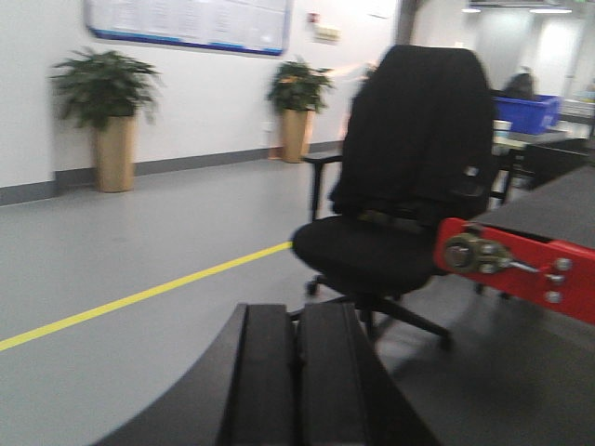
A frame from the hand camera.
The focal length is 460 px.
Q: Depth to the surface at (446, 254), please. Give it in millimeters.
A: ~774 mm
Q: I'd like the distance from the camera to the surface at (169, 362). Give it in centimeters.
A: ~157.7 cm
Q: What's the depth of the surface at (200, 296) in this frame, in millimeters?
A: ~1988 mm
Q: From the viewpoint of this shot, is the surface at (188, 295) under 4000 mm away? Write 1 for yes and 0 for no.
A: 1
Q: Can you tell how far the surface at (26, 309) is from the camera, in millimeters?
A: ~1797 mm
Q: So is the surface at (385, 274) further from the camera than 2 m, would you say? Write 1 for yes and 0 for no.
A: 0
